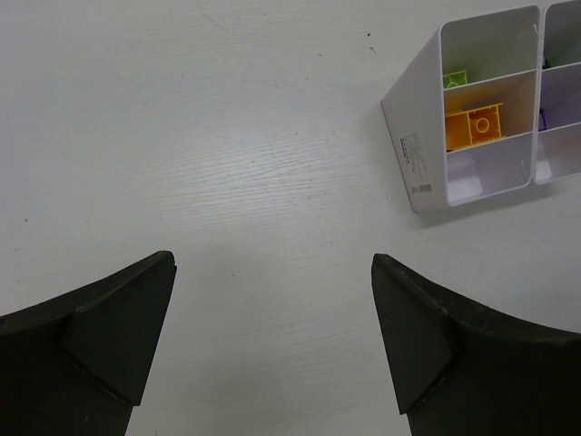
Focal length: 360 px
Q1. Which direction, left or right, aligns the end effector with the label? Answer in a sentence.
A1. Compared with the jaws, the label is off to the right.

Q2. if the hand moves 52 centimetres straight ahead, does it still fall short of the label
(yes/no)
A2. No

